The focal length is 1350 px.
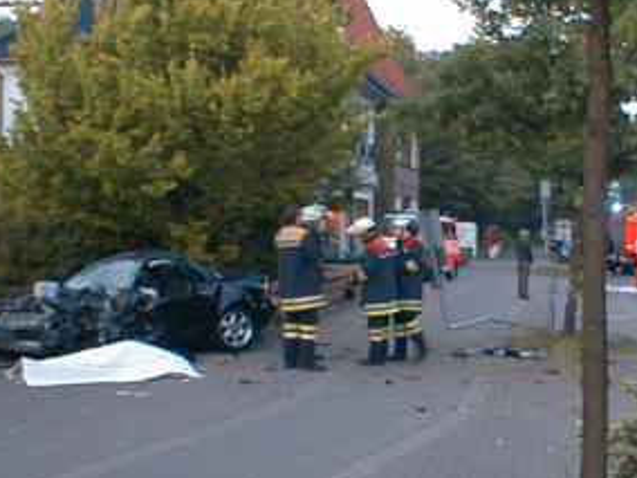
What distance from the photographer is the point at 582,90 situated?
57.1ft

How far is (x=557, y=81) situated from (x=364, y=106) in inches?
269

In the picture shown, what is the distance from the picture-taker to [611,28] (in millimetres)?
5814

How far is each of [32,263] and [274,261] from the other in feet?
14.6

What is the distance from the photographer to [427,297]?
110 ft

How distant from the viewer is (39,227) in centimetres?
2243

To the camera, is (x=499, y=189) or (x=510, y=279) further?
(x=499, y=189)

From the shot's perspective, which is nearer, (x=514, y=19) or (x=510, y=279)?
(x=514, y=19)

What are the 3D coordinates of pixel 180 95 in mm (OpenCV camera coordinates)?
(-1903, -1999, 19302)

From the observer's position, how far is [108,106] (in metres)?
19.5

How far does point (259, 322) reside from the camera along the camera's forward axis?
19.4m

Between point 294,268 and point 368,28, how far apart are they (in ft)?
144

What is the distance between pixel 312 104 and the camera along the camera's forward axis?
20458mm

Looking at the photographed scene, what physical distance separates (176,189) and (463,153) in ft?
14.7

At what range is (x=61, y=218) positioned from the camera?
20685 millimetres

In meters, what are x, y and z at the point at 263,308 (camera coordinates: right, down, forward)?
(-0.77, 0.99, 19.47)

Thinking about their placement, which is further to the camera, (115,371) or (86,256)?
(86,256)

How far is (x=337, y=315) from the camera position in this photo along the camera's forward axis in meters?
27.2

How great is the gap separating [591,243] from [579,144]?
40.2 feet

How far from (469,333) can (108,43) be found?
287 inches

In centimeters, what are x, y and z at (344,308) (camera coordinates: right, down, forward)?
(56, 150, 2919)

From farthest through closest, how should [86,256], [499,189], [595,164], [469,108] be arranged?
[499,189] > [86,256] > [469,108] > [595,164]

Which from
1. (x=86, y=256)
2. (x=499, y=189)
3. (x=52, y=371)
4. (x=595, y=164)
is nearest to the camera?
(x=595, y=164)
